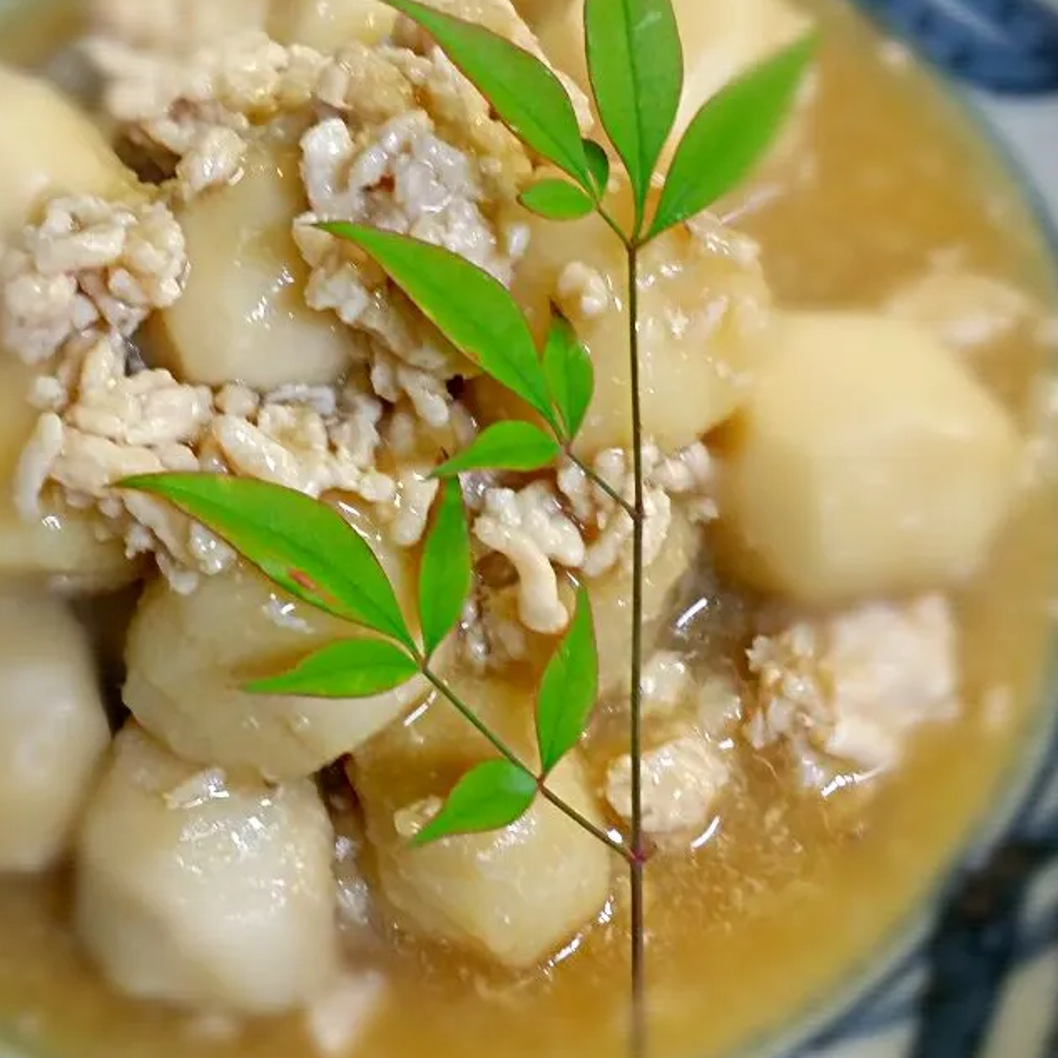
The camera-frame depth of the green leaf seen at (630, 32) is 28.3 centimetres.
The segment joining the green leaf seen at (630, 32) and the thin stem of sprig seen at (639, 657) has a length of 7.3 centimetres.
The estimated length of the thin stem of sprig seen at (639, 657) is 9.8 centimetres.
